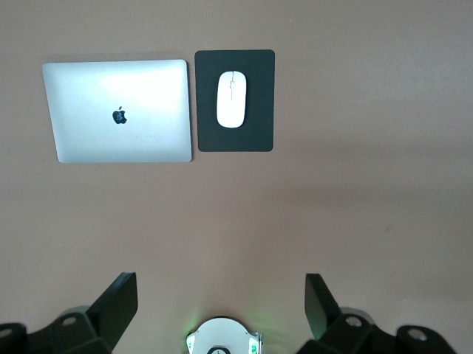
A snug case is made for the silver laptop and another for the white mouse. Which case should the gripper reach for to store the silver laptop, the bigger box or the smaller box?
the bigger box

From the camera's angle, does the silver laptop head right if it's pushed at the white mouse?
yes

To slide the white mouse toward the silver laptop, which way do I push it, right or left, from the camera's view?
left

Would the silver laptop take up less room on the table than the white mouse?
no

